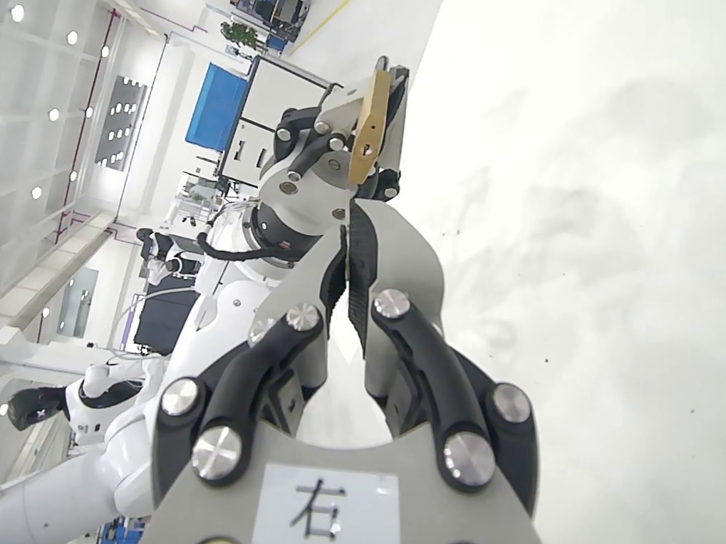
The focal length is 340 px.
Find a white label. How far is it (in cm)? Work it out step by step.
Pixel: (359, 503)
Edge pixels: (258, 505), (399, 519)
Span in pixels = √((399 - 258)² + (519 - 505)²) = 142 px
Real span ≈ 2.4 cm
Distance from the camera = focal length × real span / span in pixels = 340 × 2.4 / 142 = 5.7 cm
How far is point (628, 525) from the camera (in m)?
0.177
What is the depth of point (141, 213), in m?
5.758
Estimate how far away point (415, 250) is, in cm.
9.8
